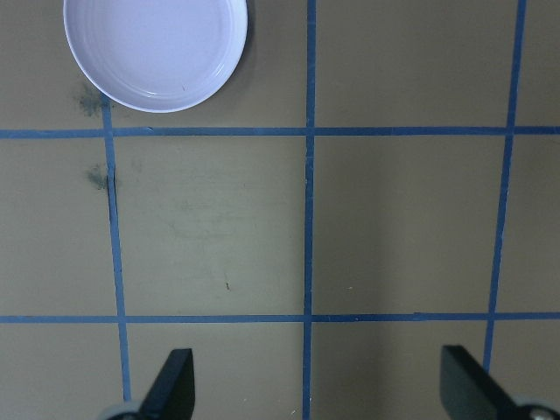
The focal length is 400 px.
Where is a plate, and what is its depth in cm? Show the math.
Position in the image: (158, 56)
Endpoints: (74, 56), (240, 56)
Apparent span = 240 − 74 = 166 px
Real span ≈ 18.1 cm
Depth = focal length × real span / apparent span = 400 × 18.1 / 166 = 43.6 cm
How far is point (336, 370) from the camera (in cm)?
54.4
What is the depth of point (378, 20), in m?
0.46
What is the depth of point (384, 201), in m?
0.50
